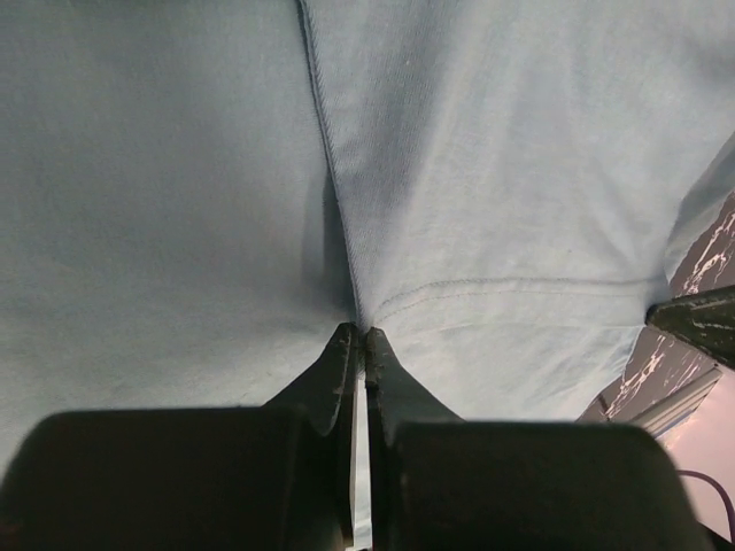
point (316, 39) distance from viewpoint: 4.1 inches
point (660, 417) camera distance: 22.5 inches
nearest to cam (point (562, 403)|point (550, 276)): point (550, 276)
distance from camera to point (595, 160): 7.4 inches
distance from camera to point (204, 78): 3.8 inches
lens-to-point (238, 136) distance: 4.2 inches
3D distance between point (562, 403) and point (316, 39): 11.6 inches
